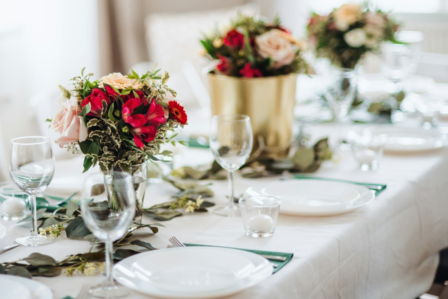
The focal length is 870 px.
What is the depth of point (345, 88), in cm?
203.1
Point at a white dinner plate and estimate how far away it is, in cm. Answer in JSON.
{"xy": [315, 197], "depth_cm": 166.2}
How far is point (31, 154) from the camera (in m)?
1.44
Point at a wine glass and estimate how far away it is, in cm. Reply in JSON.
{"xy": [108, 220], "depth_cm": 123.0}
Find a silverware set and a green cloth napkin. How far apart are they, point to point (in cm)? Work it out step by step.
Silverware set: pixel (265, 256), depth ≈ 136.8 cm
Green cloth napkin: pixel (257, 253), depth ≈ 138.2 cm
Gap in the image plane ≈ 1.3 cm
Depth gap = 138.2 − 136.8 = 1.4 cm
Distance = √(gap in the image plane² + depth gap²) = √(1.3² + 1.4²) = 1.9 cm
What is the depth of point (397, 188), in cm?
170.8
